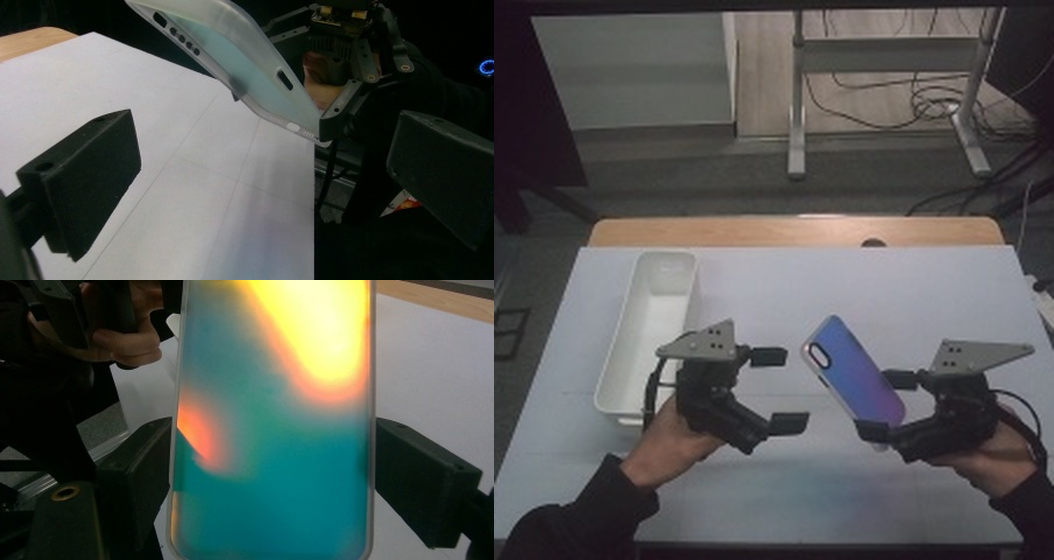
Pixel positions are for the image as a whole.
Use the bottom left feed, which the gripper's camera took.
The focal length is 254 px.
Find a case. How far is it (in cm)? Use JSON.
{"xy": [274, 443], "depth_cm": 8.0}
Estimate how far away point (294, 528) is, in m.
0.081
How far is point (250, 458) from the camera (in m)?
0.081
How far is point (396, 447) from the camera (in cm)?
7.6
